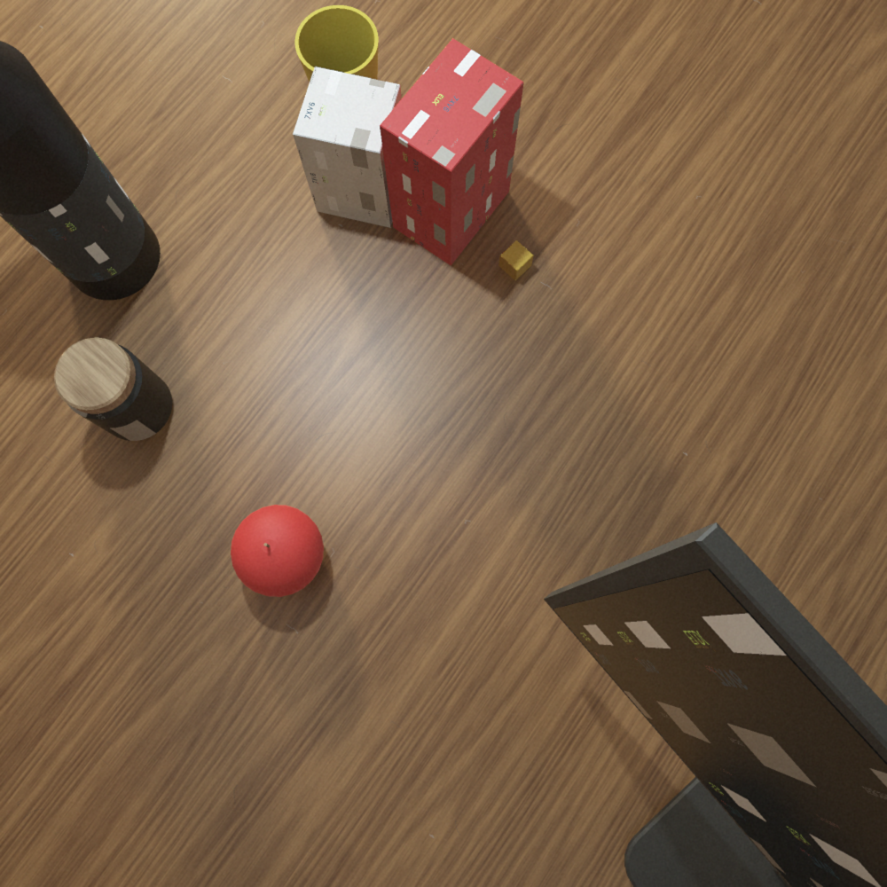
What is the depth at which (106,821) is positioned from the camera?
0.641 metres

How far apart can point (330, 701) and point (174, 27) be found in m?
0.674

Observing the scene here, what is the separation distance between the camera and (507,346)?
73.2 centimetres

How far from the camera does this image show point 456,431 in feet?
2.340

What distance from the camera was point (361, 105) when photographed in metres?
0.651

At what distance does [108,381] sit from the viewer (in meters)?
0.623

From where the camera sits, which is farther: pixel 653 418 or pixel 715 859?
pixel 653 418

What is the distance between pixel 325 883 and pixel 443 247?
537 millimetres

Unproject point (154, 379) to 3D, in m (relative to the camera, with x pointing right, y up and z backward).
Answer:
(-0.243, 0.054, -0.678)

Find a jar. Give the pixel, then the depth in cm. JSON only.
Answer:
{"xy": [113, 388], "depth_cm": 62.1}

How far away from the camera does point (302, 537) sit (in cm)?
63.3

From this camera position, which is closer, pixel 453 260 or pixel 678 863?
pixel 678 863

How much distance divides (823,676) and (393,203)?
0.588m

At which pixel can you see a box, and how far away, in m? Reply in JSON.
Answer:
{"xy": [451, 150], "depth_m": 0.601}

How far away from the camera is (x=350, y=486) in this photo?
0.703m

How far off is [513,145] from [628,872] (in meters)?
0.596

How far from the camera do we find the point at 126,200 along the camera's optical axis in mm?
680

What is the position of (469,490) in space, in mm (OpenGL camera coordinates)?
(23, -41, -701)

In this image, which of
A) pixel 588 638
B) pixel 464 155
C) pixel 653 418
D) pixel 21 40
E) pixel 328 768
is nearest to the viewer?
pixel 588 638
